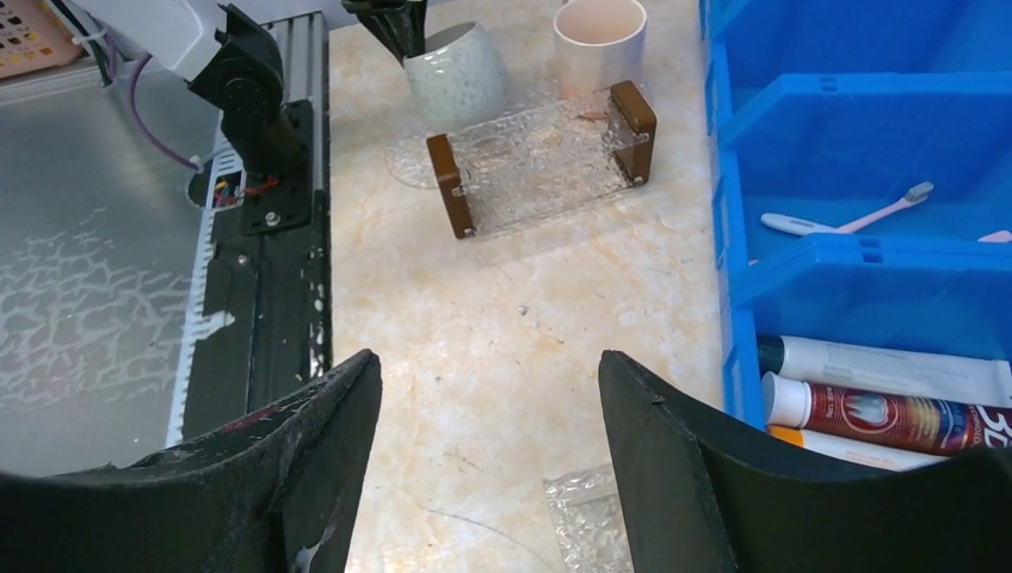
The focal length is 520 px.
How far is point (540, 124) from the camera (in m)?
0.46
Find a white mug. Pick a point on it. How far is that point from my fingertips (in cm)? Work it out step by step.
Where the fingertips would meet: at (492, 361), depth: about 14.9 cm
White mug: at (599, 24), depth: about 51.7 cm
Forward = object depth - fingertip depth = 51.7 - 14.9 = 36.8 cm
Right of the fingertips: about 9.8 cm
Down from the fingertips: about -28.8 cm
Total distance = sqrt(forward^2 + right^2 + down^2) = sqrt(36.8^2 + 9.8^2 + (-28.8)^2) = 47.7 cm
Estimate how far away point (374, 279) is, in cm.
47.1
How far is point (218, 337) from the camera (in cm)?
45.0
